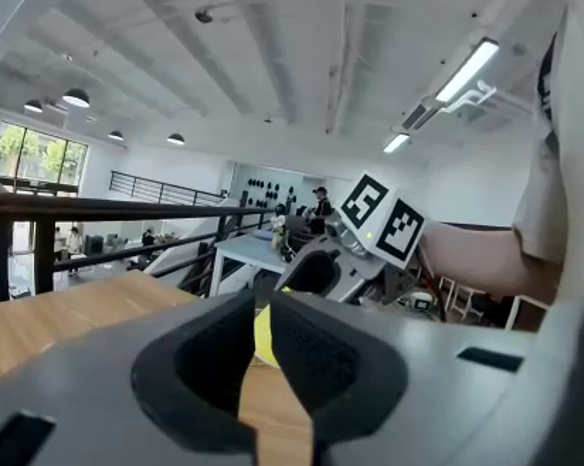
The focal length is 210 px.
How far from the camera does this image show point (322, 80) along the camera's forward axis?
3419 millimetres

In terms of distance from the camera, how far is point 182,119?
18.218 ft

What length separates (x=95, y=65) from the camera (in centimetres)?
263.2

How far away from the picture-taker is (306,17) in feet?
6.391

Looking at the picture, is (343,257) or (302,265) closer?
(343,257)

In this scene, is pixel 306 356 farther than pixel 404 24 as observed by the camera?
No

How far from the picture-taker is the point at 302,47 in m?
2.588

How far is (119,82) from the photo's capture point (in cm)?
340.9

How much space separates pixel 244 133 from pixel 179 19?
3.803 meters

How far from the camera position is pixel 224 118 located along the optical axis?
5.688 metres

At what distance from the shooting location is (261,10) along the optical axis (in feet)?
6.217

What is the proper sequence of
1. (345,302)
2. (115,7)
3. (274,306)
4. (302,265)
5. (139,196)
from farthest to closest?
(139,196)
(115,7)
(302,265)
(345,302)
(274,306)

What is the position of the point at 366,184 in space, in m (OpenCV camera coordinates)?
(0.084, -0.052, 0.234)

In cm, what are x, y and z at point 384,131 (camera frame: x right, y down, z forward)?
(254.1, -257.8, 510.6)

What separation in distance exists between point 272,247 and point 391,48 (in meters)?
3.109

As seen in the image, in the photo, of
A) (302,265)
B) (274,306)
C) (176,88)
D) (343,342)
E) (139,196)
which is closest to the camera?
(343,342)

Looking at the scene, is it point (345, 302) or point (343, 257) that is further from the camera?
point (343, 257)

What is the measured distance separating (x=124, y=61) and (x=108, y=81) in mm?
915

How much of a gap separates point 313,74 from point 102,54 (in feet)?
14.798

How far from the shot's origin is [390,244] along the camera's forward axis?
0.685ft

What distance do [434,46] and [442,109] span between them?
2.926 ft

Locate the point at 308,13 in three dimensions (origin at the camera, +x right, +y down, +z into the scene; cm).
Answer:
(33.3, -275.3, 186.8)

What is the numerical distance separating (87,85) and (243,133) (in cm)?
477.6
